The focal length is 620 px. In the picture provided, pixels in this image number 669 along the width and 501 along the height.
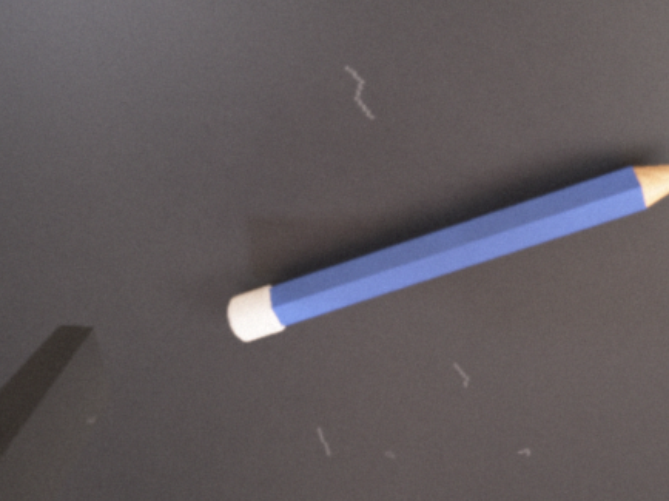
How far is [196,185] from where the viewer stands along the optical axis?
0.424 feet

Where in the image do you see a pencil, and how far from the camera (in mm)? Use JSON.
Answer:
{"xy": [455, 247], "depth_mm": 121}

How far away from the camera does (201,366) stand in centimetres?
15.3

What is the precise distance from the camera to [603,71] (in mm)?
111

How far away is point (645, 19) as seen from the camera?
4.15 inches

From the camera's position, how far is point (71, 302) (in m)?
0.146

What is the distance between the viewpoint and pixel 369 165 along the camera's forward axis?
0.124 meters

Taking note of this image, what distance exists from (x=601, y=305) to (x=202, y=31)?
0.102 meters

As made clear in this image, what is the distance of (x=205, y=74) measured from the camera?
4.63 inches

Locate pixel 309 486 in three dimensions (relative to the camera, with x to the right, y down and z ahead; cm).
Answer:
(-0.7, 6.4, 17.1)

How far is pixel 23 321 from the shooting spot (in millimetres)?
150

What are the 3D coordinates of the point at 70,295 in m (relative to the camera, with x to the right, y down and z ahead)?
(-0.059, 0.010, 0.145)
